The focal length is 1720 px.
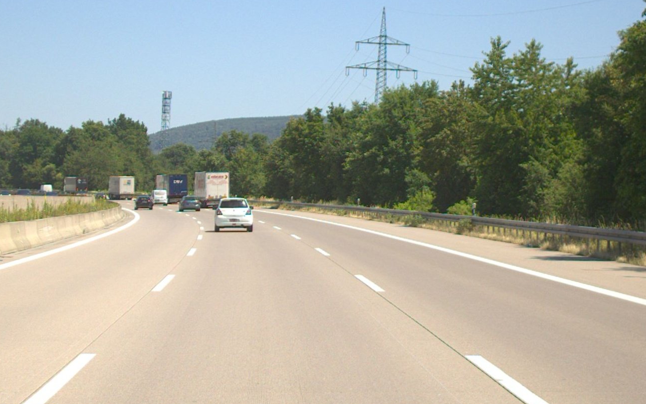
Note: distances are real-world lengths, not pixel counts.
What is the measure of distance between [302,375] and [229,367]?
37.0 inches

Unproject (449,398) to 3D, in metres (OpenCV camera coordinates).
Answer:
(0.99, 1.54, 13.50)

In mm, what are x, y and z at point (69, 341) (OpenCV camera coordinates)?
(-2744, 1504, 18531)

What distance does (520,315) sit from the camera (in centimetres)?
2333

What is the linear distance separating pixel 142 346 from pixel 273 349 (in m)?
1.38

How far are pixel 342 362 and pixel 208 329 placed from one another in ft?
13.9

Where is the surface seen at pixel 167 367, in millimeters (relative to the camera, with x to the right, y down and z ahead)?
(-1430, 1514, 15782)

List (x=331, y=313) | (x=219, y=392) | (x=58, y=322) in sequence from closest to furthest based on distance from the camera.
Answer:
1. (x=219, y=392)
2. (x=58, y=322)
3. (x=331, y=313)

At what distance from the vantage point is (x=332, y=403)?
1308cm

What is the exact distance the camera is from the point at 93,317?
22.6 metres

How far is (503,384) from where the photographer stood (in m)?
14.6

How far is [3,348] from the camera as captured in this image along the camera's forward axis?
1776 centimetres

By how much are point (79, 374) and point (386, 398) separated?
312cm

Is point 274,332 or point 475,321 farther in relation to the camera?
point 475,321

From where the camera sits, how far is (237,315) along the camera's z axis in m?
22.9

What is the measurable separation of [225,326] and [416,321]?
2684 millimetres

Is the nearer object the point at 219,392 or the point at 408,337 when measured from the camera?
the point at 219,392

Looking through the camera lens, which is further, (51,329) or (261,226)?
(261,226)

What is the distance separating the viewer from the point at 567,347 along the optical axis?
18.4 metres

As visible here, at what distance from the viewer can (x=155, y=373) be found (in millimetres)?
15238

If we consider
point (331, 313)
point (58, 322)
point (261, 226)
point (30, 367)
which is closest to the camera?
point (30, 367)

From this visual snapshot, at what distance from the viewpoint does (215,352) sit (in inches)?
684

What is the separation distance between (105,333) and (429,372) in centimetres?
524
